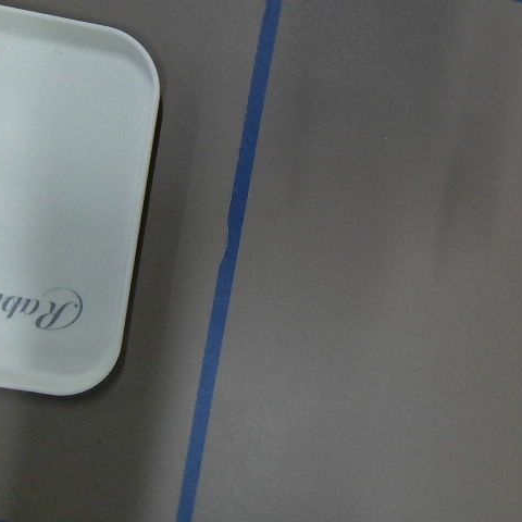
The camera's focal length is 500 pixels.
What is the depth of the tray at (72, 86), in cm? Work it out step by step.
Physical span ≈ 22.7 cm
Edges: (73, 21), (73, 393)
Span in the image = 393 - 21 = 372 px
Distance = focal length × physical span / span in the image = 500 × 22.7 / 372 = 30.5 cm
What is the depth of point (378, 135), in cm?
32.5
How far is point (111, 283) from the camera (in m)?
0.315
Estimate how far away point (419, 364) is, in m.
0.338
